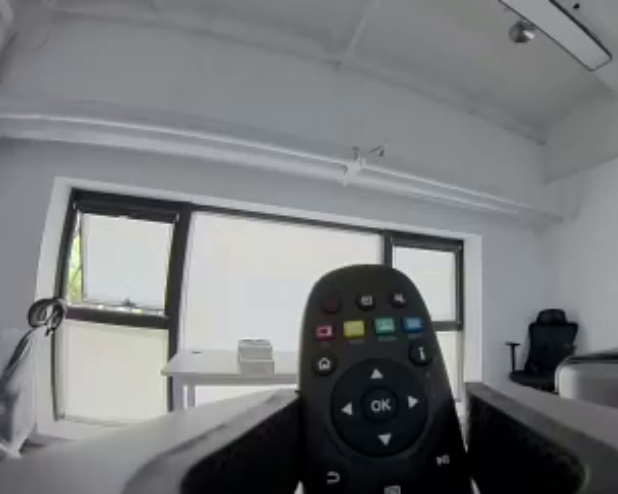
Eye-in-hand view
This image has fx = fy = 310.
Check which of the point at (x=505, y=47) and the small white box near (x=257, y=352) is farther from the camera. The point at (x=505, y=47)
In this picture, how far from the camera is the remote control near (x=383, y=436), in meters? Roughly 0.092 meters
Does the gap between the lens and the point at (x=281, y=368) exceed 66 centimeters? Yes
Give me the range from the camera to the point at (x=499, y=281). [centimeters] Roughly 261.8 centimeters
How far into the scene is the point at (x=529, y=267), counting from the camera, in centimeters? Roughly 276.5 centimeters
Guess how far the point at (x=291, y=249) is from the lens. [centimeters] Roughly 255.8 centimeters
